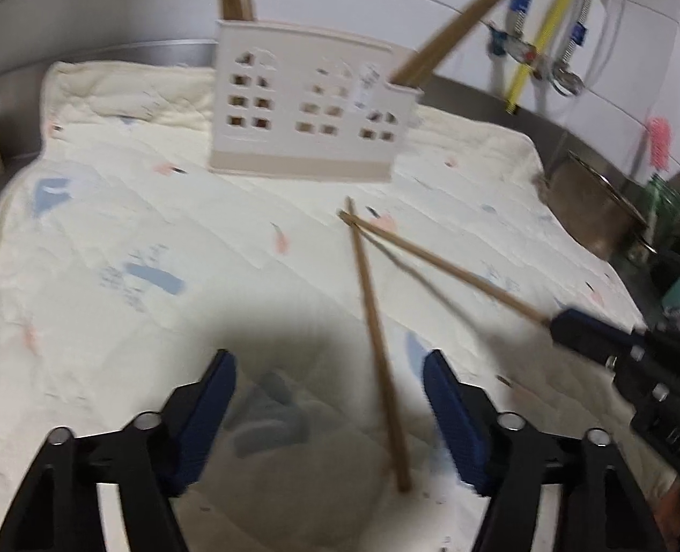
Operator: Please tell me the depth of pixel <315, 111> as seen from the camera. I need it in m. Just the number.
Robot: 0.247
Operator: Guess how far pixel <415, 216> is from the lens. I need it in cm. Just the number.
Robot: 29.1
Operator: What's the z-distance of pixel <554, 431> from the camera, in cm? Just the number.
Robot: 16.2
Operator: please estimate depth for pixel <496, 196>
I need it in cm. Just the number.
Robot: 38.2
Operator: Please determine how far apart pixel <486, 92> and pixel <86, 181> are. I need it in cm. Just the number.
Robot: 51.7
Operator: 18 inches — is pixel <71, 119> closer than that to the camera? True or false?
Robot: True
